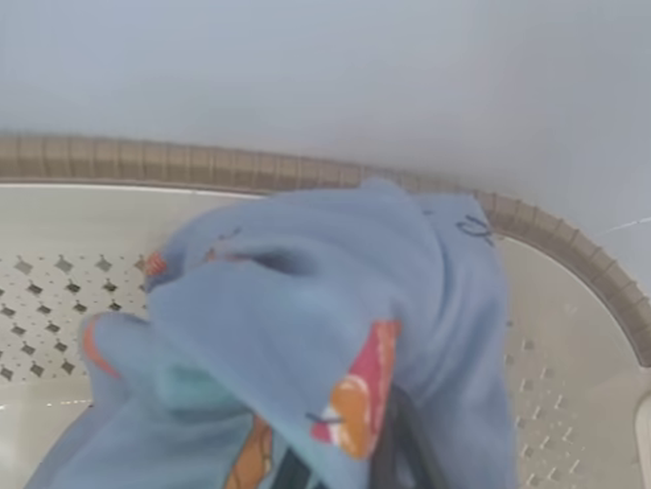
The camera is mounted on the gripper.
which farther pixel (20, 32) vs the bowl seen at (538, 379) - Not in view.
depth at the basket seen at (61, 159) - 196mm.
